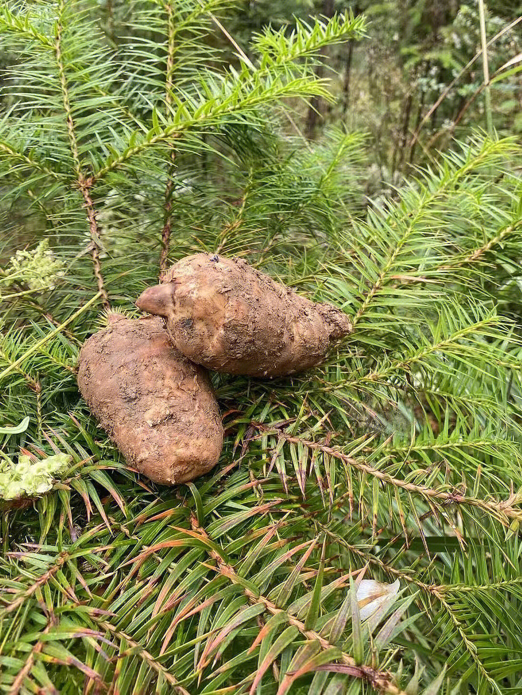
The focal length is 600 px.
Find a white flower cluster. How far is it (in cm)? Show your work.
Pixel: (36, 267)
Edges: (9, 263), (64, 271)
Size in the image = √((64 − 9)² + (271 − 263)²) = 56 px
Real size ≈ 3.3 cm
Depth = focal length × real size ÷ size in the image = 600 × 3.3 ÷ 56 = 35.4 cm
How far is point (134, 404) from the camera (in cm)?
31.7
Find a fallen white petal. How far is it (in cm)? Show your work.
Pixel: (374, 596)
Edges: (358, 607), (398, 579)
Size in the image = √((398 − 358)² + (607 − 579)²) = 49 px
Real size ≈ 2.3 cm
Depth = focal length × real size ÷ size in the image = 600 × 2.3 ÷ 49 = 28.2 cm
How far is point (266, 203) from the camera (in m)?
0.417
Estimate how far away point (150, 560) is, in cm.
30.3
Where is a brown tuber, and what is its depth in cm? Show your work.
Pixel: (242, 318)
Edges: (144, 291), (349, 333)
Size in the image = √((349 − 144)² + (333 − 291)²) = 209 px
Real size ≈ 11.0 cm
Depth = focal length × real size ÷ size in the image = 600 × 11.0 ÷ 209 = 31.6 cm
